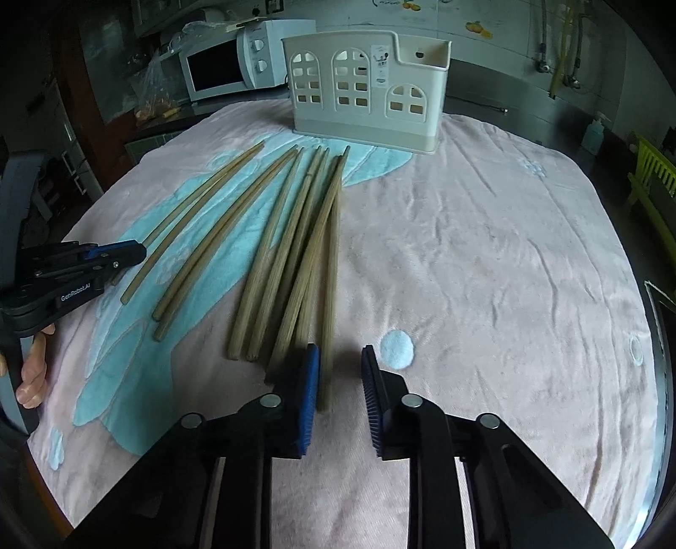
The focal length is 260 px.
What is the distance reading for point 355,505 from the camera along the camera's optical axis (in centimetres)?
8.6

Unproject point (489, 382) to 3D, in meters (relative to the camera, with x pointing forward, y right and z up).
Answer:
(0.115, 0.082, -0.051)

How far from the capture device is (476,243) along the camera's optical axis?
171 mm

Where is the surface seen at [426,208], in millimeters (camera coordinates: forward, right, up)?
(195, 72, 64)

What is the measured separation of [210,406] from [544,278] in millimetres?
235

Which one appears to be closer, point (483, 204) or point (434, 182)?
point (483, 204)

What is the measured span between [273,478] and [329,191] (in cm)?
20.3

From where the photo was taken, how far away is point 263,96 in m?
0.57

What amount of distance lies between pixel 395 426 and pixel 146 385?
148 mm

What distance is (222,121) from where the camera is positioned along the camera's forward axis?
39.5 cm

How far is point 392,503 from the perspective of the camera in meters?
0.09

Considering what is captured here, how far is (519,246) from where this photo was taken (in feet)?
0.55

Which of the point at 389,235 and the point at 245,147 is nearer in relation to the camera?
the point at 389,235

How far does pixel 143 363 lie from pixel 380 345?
0.496ft

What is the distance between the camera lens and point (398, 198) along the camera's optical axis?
20.4 cm

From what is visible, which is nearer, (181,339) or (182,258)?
(181,339)

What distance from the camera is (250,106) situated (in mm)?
446
